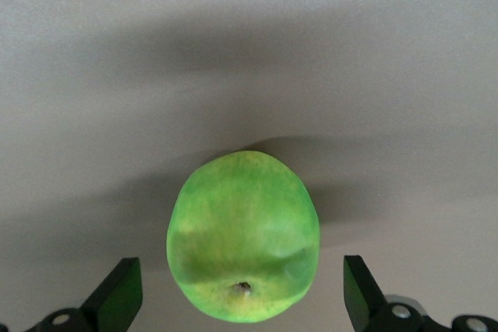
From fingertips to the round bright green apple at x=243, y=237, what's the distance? 2.2 centimeters
